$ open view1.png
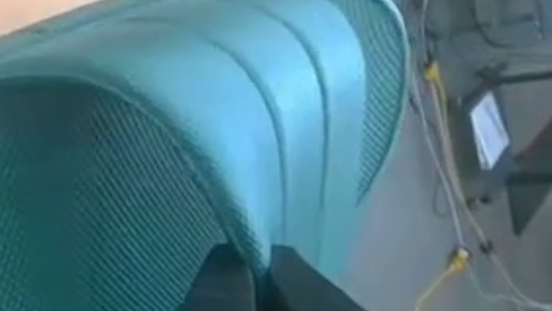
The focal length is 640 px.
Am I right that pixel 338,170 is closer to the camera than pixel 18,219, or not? no
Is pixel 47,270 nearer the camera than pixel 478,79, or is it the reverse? pixel 47,270
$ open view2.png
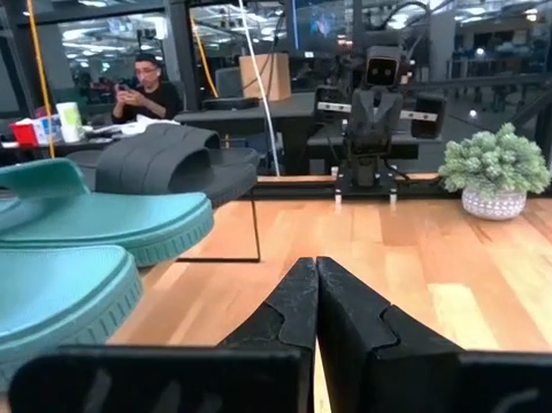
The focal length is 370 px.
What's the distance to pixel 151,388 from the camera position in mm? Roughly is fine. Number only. 35
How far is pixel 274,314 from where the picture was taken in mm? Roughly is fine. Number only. 69
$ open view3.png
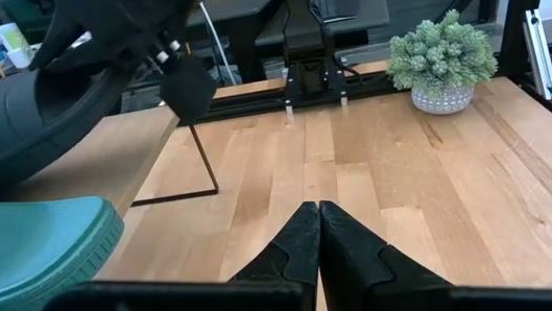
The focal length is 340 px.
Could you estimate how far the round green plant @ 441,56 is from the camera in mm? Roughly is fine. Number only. 470
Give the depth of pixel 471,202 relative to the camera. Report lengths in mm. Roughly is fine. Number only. 381
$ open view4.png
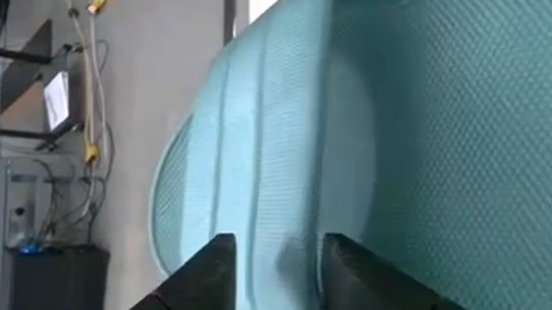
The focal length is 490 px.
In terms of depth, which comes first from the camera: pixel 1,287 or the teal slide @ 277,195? teal slide @ 277,195
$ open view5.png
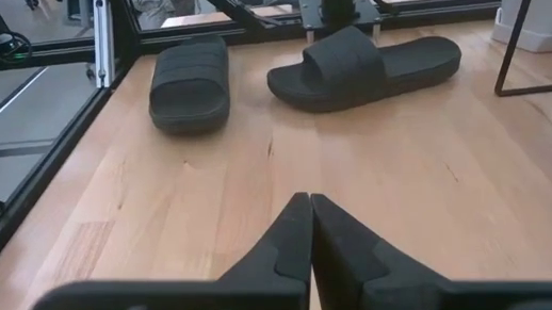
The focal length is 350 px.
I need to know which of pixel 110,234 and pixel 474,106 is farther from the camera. pixel 474,106
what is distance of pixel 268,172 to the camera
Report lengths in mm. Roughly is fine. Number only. 337
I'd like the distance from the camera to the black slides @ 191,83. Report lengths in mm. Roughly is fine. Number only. 394
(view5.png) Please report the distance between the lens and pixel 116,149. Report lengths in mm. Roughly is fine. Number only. 393
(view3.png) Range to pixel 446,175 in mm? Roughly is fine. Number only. 425
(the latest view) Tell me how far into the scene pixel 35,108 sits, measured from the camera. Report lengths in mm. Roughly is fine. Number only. 2138
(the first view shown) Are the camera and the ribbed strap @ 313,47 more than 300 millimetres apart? no
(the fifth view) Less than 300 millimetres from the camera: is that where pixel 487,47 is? no
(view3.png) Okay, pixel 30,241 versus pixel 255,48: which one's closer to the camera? pixel 30,241
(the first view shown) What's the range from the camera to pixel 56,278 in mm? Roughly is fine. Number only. 138
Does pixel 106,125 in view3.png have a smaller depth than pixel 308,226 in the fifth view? no
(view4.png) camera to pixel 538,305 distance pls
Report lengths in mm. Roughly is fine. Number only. 103
